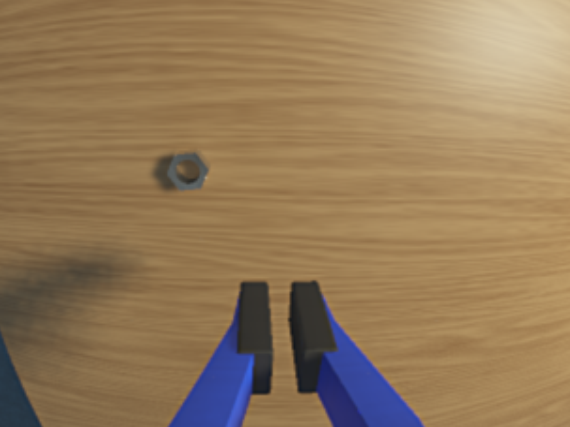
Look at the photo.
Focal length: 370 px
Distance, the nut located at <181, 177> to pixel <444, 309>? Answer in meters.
I get 0.199m.

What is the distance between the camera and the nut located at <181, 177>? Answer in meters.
About 0.186m.

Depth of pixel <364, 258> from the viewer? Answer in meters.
Roughly 0.218m from the viewpoint.

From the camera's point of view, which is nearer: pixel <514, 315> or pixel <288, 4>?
Pixel <288, 4> is closest.

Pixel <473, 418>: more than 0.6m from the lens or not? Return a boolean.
false

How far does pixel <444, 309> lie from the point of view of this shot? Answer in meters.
Somewhere near 0.240m.

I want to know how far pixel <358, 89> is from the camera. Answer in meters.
The camera is 0.182m from pixel <358, 89>.

